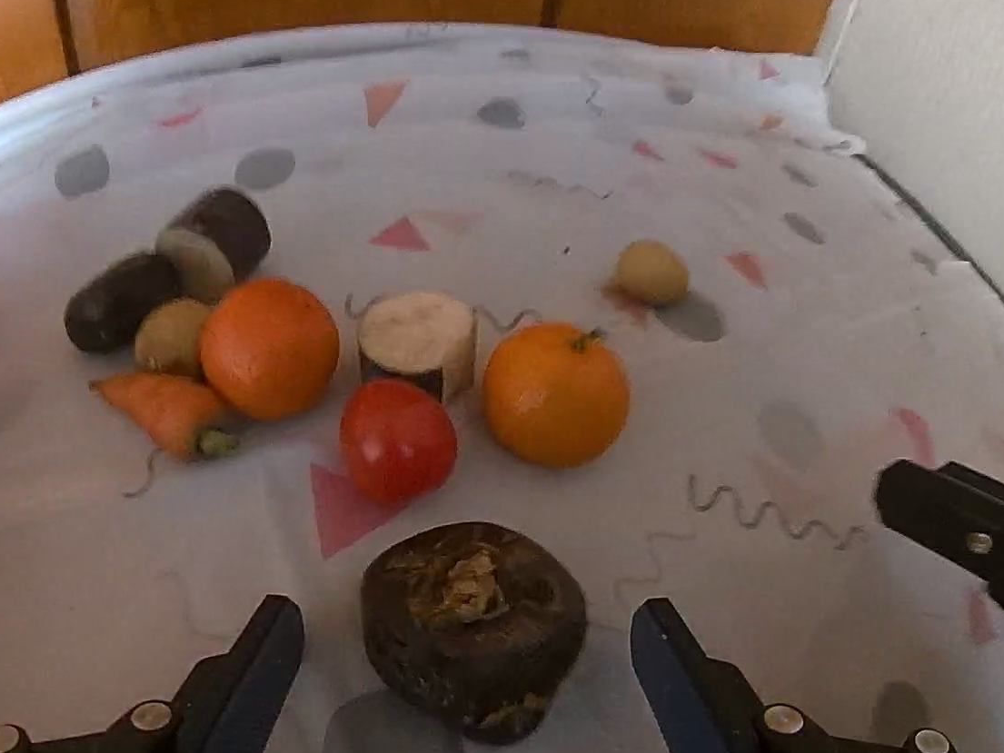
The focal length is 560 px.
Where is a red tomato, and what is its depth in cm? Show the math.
Location: (398, 440)
Edges: (366, 381), (423, 494)
Apparent size = √((423 - 366)² + (494 - 381)²) = 127 px
Real size ≈ 3.1 cm
Distance from the camera = focal length · real size / apparent size = 560 · 3.1 / 127 = 13.7 cm
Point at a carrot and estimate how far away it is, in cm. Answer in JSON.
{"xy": [166, 411], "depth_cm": 13.0}
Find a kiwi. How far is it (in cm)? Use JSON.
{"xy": [173, 336], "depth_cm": 14.2}
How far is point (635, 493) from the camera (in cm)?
15.2
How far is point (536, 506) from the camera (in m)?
0.146
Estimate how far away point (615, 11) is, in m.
0.373
